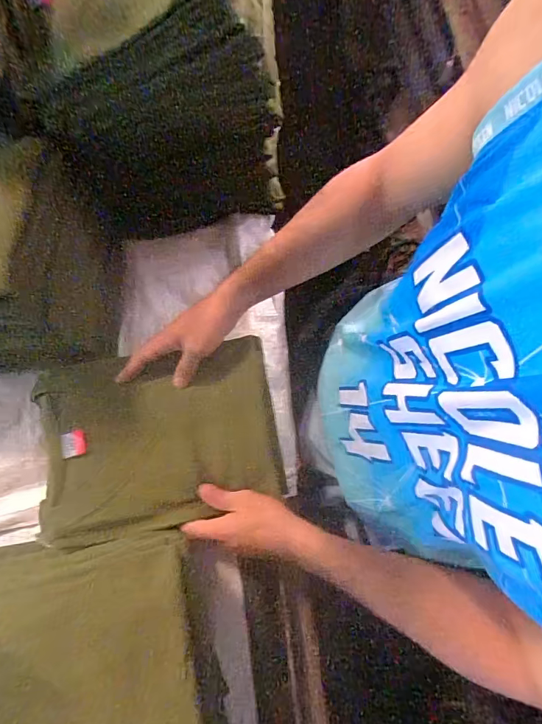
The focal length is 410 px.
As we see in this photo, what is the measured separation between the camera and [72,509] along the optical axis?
0.501 metres

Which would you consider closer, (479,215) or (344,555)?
(479,215)

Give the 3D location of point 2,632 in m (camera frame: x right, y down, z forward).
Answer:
(-0.260, 0.262, 0.399)

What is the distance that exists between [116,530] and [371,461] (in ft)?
1.029

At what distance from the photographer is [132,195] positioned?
608mm

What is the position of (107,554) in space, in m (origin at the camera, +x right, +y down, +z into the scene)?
(-0.176, 0.206, 0.441)

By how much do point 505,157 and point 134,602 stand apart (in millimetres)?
495

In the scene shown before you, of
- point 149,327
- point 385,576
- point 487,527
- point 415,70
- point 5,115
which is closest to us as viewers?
point 487,527

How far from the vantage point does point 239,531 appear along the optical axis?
47.5 centimetres

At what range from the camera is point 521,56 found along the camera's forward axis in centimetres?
25.3

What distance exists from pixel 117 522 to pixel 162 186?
46.5 cm

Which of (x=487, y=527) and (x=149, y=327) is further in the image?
(x=149, y=327)

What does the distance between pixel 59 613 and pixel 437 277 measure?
468mm

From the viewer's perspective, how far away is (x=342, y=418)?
18.67 inches

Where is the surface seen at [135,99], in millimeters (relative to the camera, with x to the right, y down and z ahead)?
(-158, -305, 479)

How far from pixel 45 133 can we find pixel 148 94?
0.151m

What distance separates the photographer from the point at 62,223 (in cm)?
59.3

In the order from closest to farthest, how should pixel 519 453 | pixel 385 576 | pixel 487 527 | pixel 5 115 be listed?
pixel 519 453 < pixel 487 527 < pixel 385 576 < pixel 5 115

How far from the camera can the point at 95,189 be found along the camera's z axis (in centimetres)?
58.8

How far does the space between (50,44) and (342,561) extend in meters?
0.646

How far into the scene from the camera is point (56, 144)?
53.0 cm

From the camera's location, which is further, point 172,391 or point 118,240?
point 118,240

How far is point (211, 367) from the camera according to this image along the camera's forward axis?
0.562 metres
